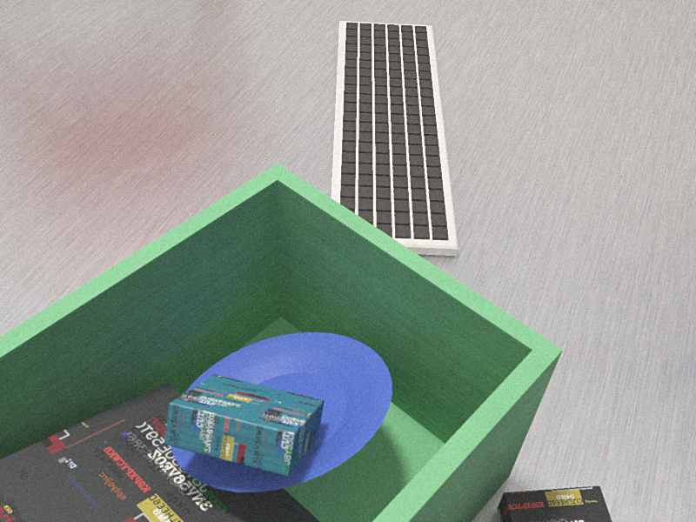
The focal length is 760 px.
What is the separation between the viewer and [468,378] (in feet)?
1.80

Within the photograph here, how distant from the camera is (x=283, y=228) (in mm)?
618

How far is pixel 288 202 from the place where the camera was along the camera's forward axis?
0.59 meters

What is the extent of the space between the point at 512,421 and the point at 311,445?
133mm

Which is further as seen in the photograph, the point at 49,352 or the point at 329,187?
the point at 329,187

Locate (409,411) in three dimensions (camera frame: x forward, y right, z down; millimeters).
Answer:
(635, 51, 125)

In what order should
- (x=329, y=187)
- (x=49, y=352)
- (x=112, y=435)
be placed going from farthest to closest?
(x=329, y=187)
(x=112, y=435)
(x=49, y=352)

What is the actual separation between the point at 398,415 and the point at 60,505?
280mm

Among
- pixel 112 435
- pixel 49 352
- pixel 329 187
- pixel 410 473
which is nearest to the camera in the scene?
pixel 49 352

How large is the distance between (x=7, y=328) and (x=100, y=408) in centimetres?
17.8

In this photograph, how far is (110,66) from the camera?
3.210ft

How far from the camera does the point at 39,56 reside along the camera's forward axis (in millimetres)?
986

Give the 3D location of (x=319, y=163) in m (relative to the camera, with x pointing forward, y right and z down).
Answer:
(0.866, -0.032, -0.111)

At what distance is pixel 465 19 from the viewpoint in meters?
1.10

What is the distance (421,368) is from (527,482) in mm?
129

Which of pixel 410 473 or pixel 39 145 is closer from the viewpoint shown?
pixel 410 473

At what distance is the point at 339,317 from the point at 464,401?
0.13 metres

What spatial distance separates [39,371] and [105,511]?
10.0 cm

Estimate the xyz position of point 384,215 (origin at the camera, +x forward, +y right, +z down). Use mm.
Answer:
(787, 38, -47)

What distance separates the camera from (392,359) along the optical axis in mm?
609

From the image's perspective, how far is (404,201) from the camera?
0.80 m

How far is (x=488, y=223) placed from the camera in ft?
2.66
